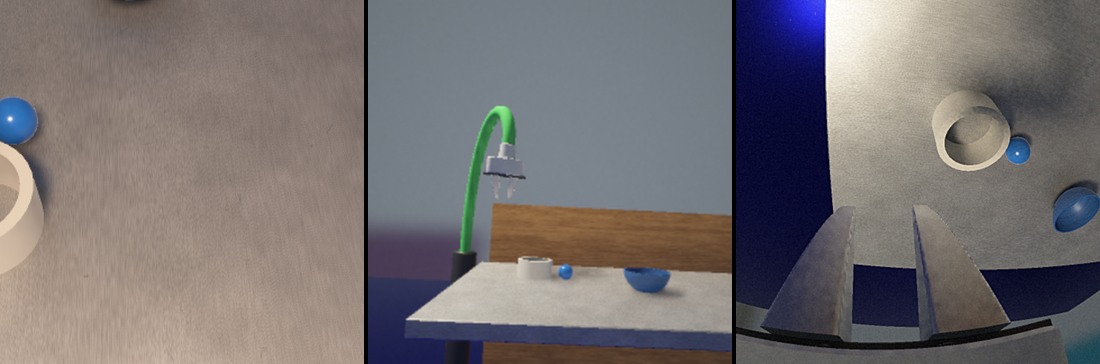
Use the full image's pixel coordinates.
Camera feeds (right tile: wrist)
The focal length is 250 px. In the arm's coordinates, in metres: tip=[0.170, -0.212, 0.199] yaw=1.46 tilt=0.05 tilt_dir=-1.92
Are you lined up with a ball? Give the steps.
Ball: at (1018, 151)
Going straight down, the gripper lands at: (890, 70)
Error right in the image ~ 0.177 m
Error up in the image ~ -0.089 m
Image right, in the arm's axes = (cos(yaw), sin(yaw)) = (cos(1.46), sin(1.46)) = (0.111, 0.994)
Image up, in the arm's axes = (-sin(yaw), cos(yaw)) = (-0.994, 0.111)
Move = error right * image right + error up * image up = 0.177 * (0.111, 0.994) + (-0.089) * (-0.994, 0.111) = (0.108, 0.166) m
Target = tip + move = (0.170, -0.212) + (0.108, 0.166) = (0.278, -0.046) m
Length of the move = sqrt(0.108**2 + 0.166**2) = 0.198 m
Lined up (within 0.02 m)? 0.198 >= 0.02, so no
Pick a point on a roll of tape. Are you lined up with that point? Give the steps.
Roll of tape: at (976, 149)
Going straight down, the gripper lands at: (890, 70)
Error right in the image ~ 0.121 m
Error up in the image ~ -0.102 m
Image right, in the arm's axes = (cos(yaw), sin(yaw)) = (cos(1.46), sin(1.46)) = (0.111, 0.994)
Image up, in the arm's axes = (-sin(yaw), cos(yaw)) = (-0.994, 0.111)
Move = error right * image right + error up * image up = 0.121 * (0.111, 0.994) + (-0.102) * (-0.994, 0.111) = (0.115, 0.109) m
Target = tip + move = (0.170, -0.212) + (0.115, 0.109) = (0.285, -0.103) m
Length of the move = sqrt(0.115**2 + 0.109**2) = 0.158 m
Lined up (within 0.02 m)? 0.158 >= 0.02, so no
